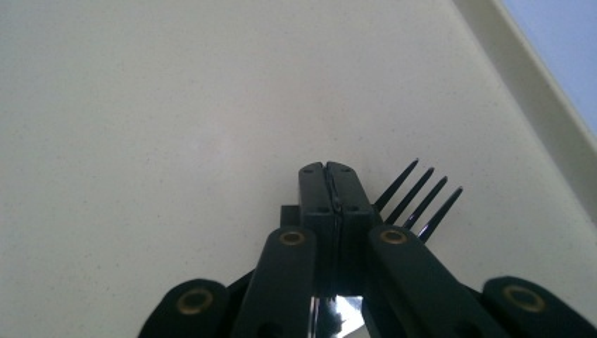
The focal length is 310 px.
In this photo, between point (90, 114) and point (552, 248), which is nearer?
point (552, 248)

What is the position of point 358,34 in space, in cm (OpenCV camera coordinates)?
(2.8, -6.3, 14.2)

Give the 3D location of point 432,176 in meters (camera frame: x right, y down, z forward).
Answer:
(0.054, 0.003, 0.123)

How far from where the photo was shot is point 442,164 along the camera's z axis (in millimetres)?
124

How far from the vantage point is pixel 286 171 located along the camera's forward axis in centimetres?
12.7

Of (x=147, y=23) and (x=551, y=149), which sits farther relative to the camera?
(x=147, y=23)

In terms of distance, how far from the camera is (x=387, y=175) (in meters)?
0.124

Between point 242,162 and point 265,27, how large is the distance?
68 millimetres

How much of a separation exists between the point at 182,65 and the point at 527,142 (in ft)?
0.505

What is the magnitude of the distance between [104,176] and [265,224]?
0.073 m

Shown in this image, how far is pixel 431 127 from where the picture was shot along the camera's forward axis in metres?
0.128

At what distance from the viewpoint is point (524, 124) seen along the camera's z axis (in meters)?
0.124

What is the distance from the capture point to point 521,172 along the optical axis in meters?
0.120

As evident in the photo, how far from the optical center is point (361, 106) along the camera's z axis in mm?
133

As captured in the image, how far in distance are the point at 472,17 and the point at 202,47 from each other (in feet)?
0.407

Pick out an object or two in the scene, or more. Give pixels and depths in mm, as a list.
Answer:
- black fork (410, 195): 121 mm

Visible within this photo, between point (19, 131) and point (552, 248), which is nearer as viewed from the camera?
point (552, 248)

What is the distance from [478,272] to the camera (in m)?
0.113
